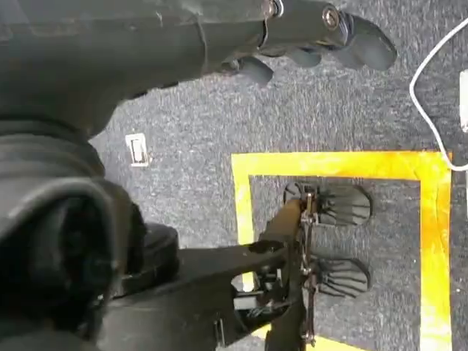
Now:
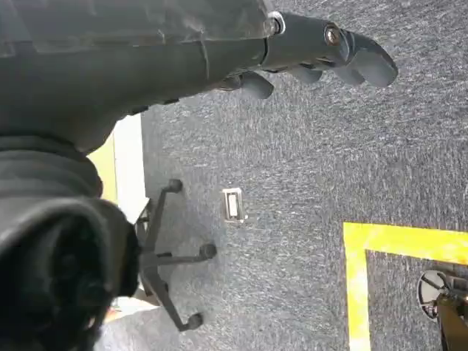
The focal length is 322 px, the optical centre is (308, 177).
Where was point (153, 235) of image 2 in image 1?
hidden
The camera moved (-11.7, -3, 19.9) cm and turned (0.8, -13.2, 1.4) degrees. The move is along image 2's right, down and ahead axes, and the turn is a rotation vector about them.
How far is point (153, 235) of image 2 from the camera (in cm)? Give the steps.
In image 1: hidden, so can't triangulate
Depth ~ 123.3 cm
